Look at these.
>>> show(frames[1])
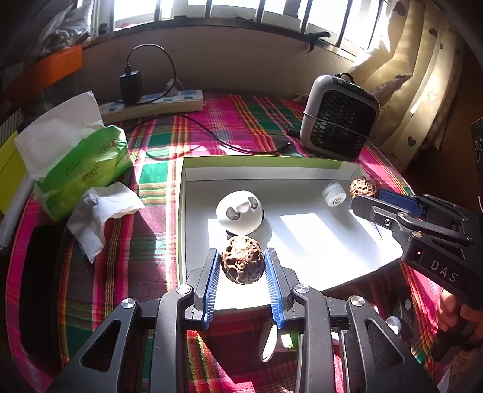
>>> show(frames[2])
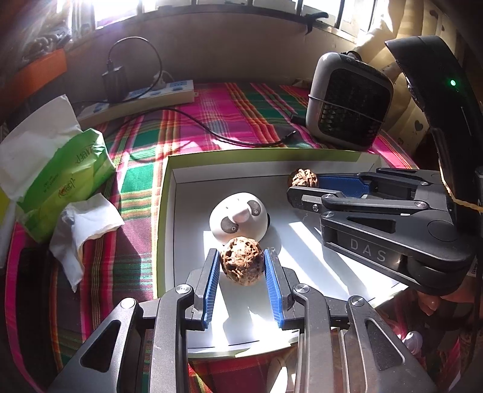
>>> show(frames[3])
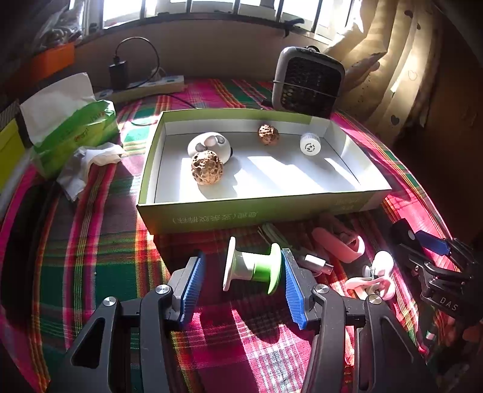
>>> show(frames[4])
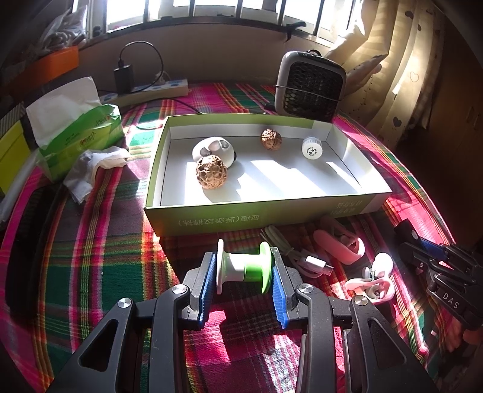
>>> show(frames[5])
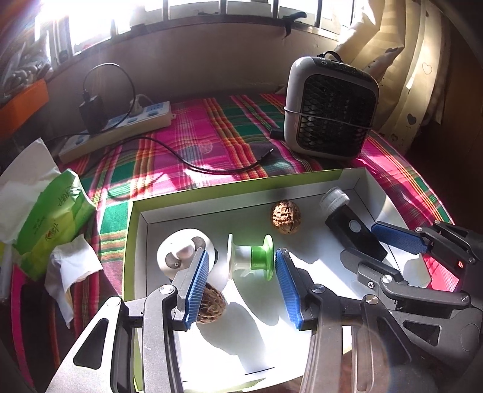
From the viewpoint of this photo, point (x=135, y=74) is 12.2 inches away.
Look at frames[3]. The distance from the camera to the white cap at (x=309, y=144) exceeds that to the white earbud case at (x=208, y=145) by 1.3 inches.
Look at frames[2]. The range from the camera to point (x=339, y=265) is 5.2 inches.
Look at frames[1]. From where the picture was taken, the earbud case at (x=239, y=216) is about 6.4 inches away.
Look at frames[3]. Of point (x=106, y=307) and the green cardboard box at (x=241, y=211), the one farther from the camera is the green cardboard box at (x=241, y=211).
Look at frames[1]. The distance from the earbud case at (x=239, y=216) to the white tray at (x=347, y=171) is 7.0 inches.
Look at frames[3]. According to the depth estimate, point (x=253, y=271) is 4.1 inches from the camera.
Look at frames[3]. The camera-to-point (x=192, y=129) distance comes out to 8.4 inches.
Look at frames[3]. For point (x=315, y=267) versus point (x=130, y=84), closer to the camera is point (x=315, y=267).
